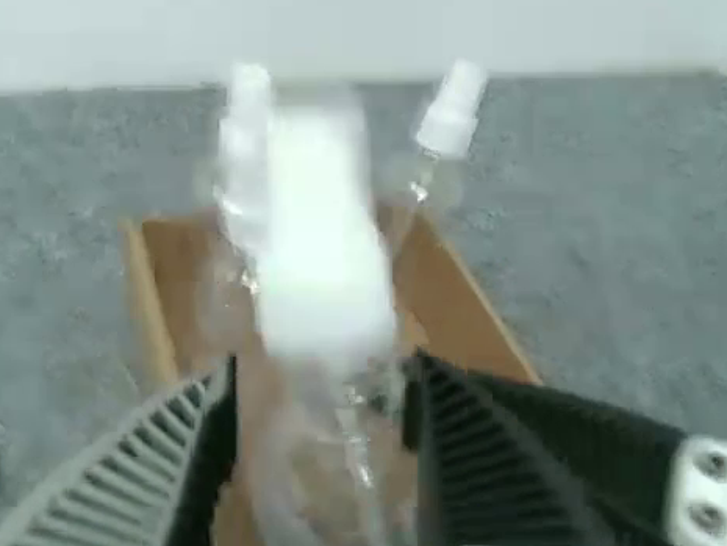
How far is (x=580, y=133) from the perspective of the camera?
2.022 ft

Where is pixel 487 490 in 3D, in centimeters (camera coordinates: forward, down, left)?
(9.5, 2.9, -1.6)

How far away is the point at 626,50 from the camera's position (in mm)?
744

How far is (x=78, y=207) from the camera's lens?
17.26 inches

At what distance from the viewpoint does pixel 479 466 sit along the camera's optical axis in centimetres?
10.0

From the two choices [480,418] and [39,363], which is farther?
[39,363]

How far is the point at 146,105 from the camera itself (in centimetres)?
51.8

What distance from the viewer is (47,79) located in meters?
0.53

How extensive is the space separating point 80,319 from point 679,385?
0.36 metres

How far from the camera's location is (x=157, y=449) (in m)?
0.10

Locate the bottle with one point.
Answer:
[321, 509]

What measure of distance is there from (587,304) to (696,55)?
44.8 cm

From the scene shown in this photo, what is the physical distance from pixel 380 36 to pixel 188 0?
0.574 ft

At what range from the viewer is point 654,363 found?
1.522 ft

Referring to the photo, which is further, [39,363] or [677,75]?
[677,75]

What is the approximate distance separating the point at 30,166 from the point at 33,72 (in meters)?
0.11

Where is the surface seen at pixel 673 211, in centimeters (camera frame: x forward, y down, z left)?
(56.8, -4.8, -24.0)

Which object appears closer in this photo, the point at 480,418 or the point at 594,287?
the point at 480,418
